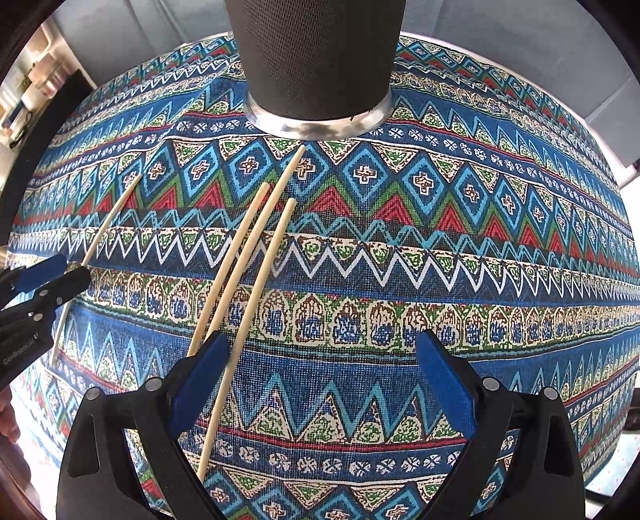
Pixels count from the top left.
(1) The black cup at (316, 60) from pixel (229, 235), distance? A rough figure will do.
Solution: approx. 4 inches
(2) depth of pixel (516, 208)
A rough figure will do.
Solution: approx. 5 inches
(3) Let me know the depth of pixel (207, 342). A rough figure will do.
Solution: approx. 4 inches
(4) How far from the camera would you say the black cup at (316, 60) is? A rough figure will do.
Solution: approx. 4 inches
(5) Kindly provide the distance between pixel (350, 75) and pixel (370, 252). A rough figure will do.
Solution: approx. 4 inches
